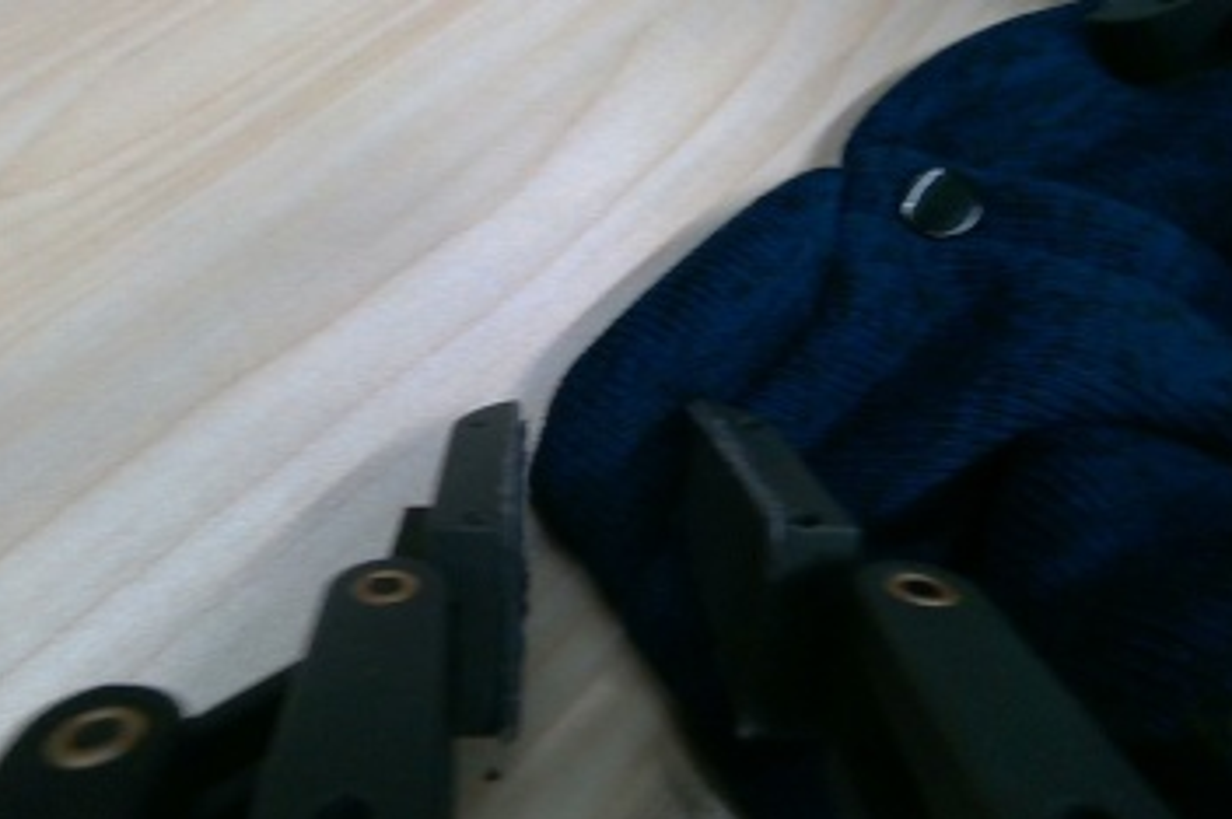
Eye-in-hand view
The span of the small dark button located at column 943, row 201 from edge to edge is 1.1 cm.
